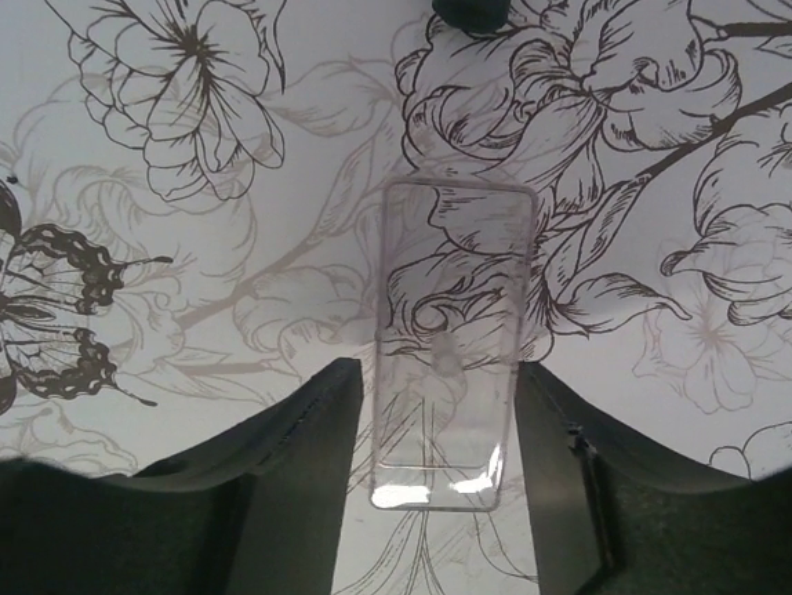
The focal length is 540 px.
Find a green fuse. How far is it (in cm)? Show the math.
Location: (471, 0)
Endpoints: (433, 2), (509, 2)
Size in the image = 509 - 433 = 76 px
True size ≈ 1.8 cm
Depth = focal length * true size / size in the image = 540 * 1.8 / 76 = 12.8 cm
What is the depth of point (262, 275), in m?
0.151
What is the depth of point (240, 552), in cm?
6.2
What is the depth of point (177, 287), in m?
0.151
